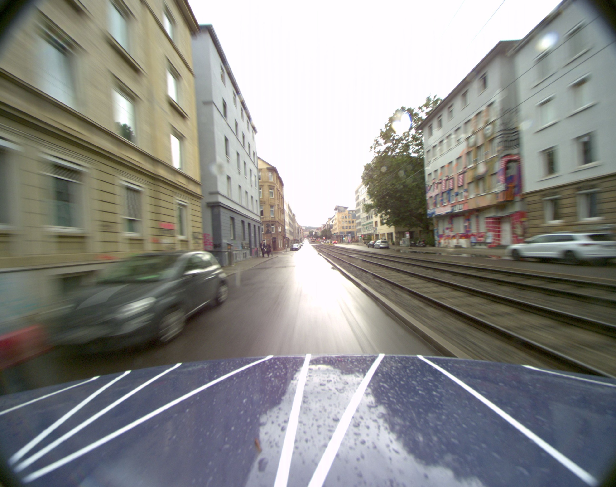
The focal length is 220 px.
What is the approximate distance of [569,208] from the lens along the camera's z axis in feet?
44.4

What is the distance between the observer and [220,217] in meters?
15.7

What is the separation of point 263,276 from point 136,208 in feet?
19.9

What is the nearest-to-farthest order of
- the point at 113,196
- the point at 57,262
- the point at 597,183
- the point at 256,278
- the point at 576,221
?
the point at 57,262, the point at 113,196, the point at 256,278, the point at 597,183, the point at 576,221

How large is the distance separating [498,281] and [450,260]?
5.01 meters

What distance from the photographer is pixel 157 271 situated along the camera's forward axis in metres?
4.94

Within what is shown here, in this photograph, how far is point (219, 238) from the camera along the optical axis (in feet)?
51.4

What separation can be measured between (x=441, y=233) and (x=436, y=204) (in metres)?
4.23

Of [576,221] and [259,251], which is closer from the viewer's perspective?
[576,221]

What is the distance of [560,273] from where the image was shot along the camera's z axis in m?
8.41

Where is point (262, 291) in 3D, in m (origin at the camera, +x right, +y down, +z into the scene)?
(-1.71, 1.66, 7.90)

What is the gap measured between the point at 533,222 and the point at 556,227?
154 centimetres

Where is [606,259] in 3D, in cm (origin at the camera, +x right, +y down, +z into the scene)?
(1345, 62, 979)

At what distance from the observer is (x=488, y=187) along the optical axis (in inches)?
819

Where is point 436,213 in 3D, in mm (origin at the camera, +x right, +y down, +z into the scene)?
(17218, -4318, 29251)

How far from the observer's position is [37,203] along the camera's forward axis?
509 cm

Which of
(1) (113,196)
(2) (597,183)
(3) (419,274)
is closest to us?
(1) (113,196)

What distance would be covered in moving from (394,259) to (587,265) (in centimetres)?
991

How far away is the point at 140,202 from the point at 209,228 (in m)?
7.31

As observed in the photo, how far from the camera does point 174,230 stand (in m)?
10.3

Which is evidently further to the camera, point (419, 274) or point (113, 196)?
point (419, 274)

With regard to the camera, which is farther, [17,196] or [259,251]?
[259,251]

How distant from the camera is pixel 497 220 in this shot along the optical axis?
21531mm
